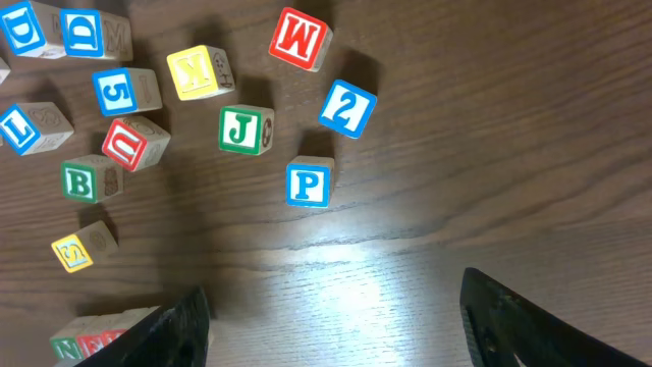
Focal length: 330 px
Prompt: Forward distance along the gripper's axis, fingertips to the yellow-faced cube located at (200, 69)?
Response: 15.7 cm or so.

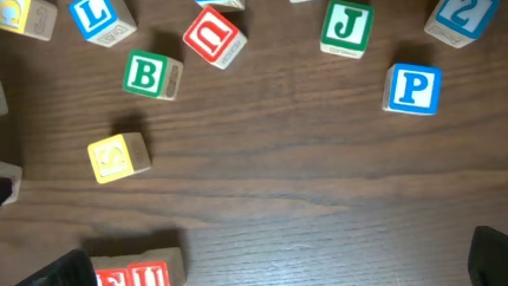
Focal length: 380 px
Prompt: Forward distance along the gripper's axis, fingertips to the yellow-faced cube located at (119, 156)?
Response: 17.2 cm or so.

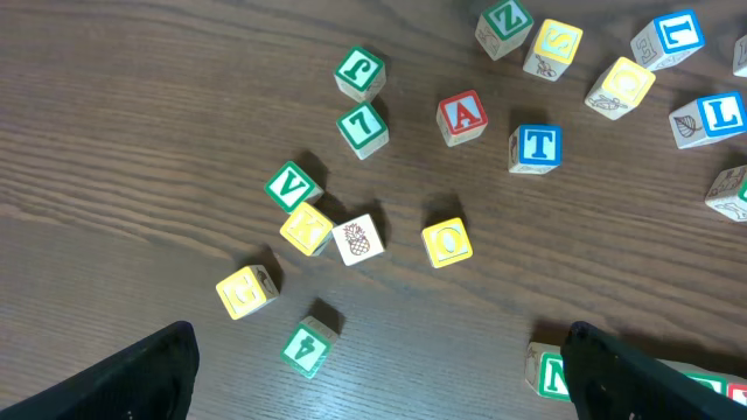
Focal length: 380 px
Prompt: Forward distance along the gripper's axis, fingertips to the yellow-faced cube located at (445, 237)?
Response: 16.8 cm or so.

